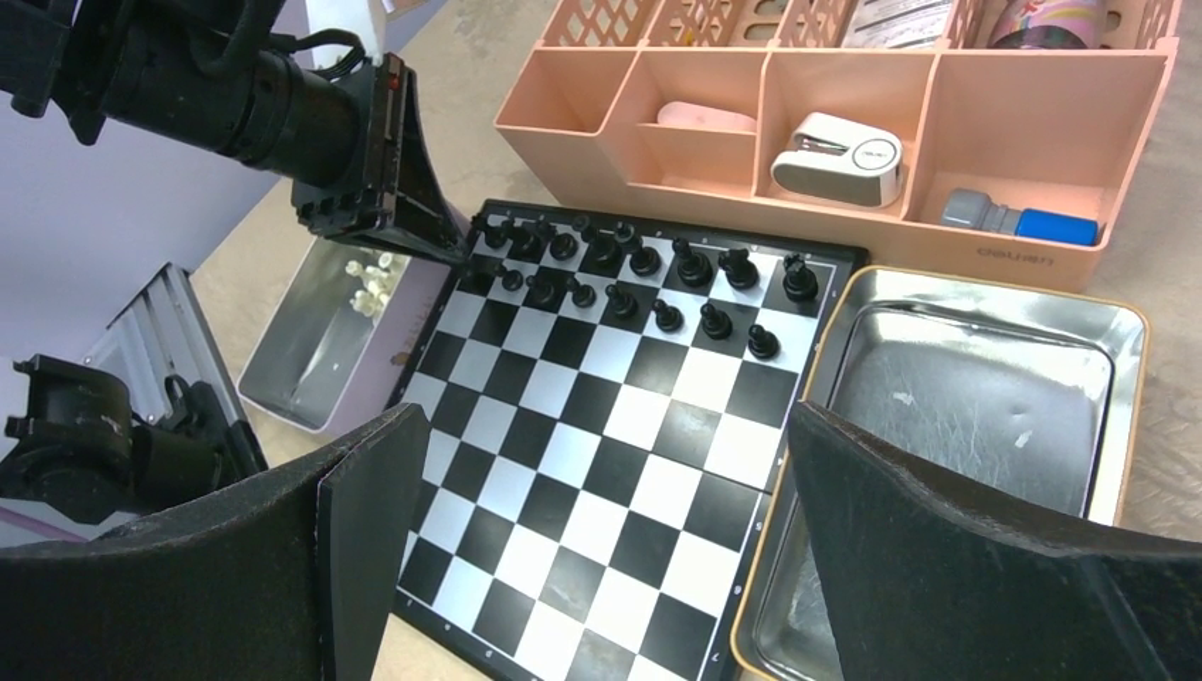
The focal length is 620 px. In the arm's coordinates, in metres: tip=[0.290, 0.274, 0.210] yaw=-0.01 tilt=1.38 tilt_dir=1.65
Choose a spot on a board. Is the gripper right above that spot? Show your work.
Board: at (607, 419)
Spot straight below the gripper: (763, 533)
Gap right in the picture: about -0.083 m
Gap up in the picture: about 0.071 m
Picture right, in the arm's axes = (cos(yaw), sin(yaw)) = (cos(-0.01), sin(-0.01)) = (1.000, -0.010)
Picture up, in the arm's axes = (-sin(yaw), cos(yaw)) = (0.010, 1.000)
Move = gap right * picture right + gap up * picture up = -0.083 * (1.000, -0.010) + 0.071 * (0.010, 1.000) = (-0.082, 0.072) m
Goal = tip + move = (0.290, 0.274) + (-0.082, 0.072) = (0.208, 0.346) m
Length of the move = sqrt((-0.082)^2 + 0.072^2) = 0.109 m
Lined up (within 0.02 m)? 0.109 >= 0.02, so no
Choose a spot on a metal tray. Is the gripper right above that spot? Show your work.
Metal tray: at (987, 372)
Spot straight below the gripper: (763, 533)
Gap right in the picture: about 0.112 m
Gap up in the picture: about 0.070 m
Picture right, in the arm's axes = (cos(yaw), sin(yaw)) = (cos(-0.01), sin(-0.01)) = (1.000, -0.010)
Picture up, in the arm's axes = (-sin(yaw), cos(yaw)) = (0.010, 1.000)
Move = gap right * picture right + gap up * picture up = 0.112 * (1.000, -0.010) + 0.070 * (0.010, 1.000) = (0.113, 0.069) m
Goal = tip + move = (0.290, 0.274) + (0.113, 0.069) = (0.403, 0.343) m
Length of the move = sqrt(0.113^2 + 0.069^2) = 0.132 m
Lined up (within 0.02 m)? 0.132 >= 0.02, so no
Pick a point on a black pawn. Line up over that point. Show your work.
Black pawn: at (715, 319)
Spot straight below the gripper: (763, 533)
Gap right in the picture: about -0.012 m
Gap up in the picture: about 0.114 m
Picture right, in the arm's axes = (cos(yaw), sin(yaw)) = (cos(-0.01), sin(-0.01)) = (1.000, -0.010)
Picture up, in the arm's axes = (-sin(yaw), cos(yaw)) = (0.010, 1.000)
Move = gap right * picture right + gap up * picture up = -0.012 * (1.000, -0.010) + 0.114 * (0.010, 1.000) = (-0.011, 0.114) m
Goal = tip + move = (0.290, 0.274) + (-0.011, 0.114) = (0.279, 0.388) m
Length of the move = sqrt((-0.011)^2 + 0.114^2) = 0.115 m
Lined up to begin with (within 0.02 m)? 0.115 >= 0.02, so no
